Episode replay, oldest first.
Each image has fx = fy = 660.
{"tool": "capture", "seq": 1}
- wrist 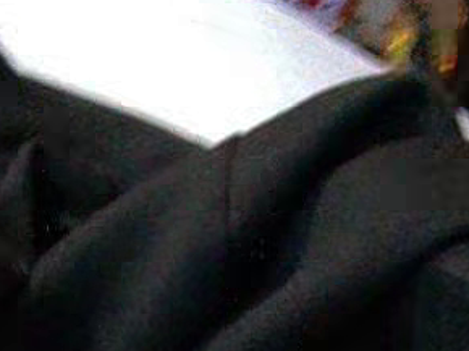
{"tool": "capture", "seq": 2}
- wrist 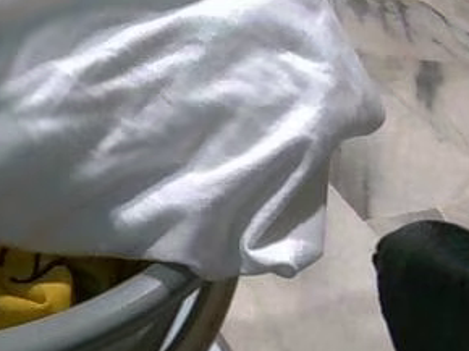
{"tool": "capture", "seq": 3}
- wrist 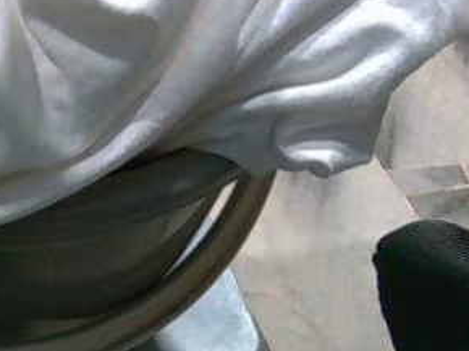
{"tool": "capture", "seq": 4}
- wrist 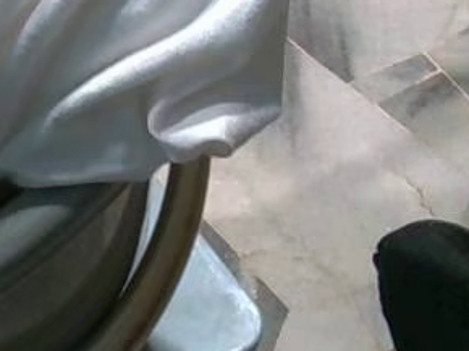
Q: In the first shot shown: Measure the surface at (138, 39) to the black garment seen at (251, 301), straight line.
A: distance from the surface at (138, 39) to the black garment seen at (251, 301) is roughly 378 mm
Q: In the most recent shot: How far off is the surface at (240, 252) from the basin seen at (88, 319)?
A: The straight-line distance between the basin seen at (88, 319) and the surface at (240, 252) is 525 mm.
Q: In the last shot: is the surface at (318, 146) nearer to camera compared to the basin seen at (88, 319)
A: No.
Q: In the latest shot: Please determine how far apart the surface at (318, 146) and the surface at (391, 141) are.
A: Taking depth into account, the surface at (318, 146) and the surface at (391, 141) are 98 mm apart.
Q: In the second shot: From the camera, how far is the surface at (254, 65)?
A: The range from the camera to the surface at (254, 65) is 238 mm.
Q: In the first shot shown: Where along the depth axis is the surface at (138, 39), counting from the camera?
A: Looking through the camera, the surface at (138, 39) is about 459 mm away.
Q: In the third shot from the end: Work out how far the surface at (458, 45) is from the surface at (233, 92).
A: Between the surface at (458, 45) and the surface at (233, 92), the distance is 1291 mm.
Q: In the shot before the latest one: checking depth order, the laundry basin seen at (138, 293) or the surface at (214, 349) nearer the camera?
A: The nearer to the camera, of the laundry basin seen at (138, 293) and the surface at (214, 349), is the laundry basin seen at (138, 293).
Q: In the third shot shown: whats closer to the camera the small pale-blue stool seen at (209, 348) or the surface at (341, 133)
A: In the comparison between the small pale-blue stool seen at (209, 348) and the surface at (341, 133), the closer to the camera is the surface at (341, 133).
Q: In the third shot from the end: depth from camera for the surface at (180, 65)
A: The depth at the surface at (180, 65) is 222 mm.
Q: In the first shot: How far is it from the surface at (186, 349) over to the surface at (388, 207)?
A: The distance separating the surface at (186, 349) and the surface at (388, 207) is roughly 37 mm.
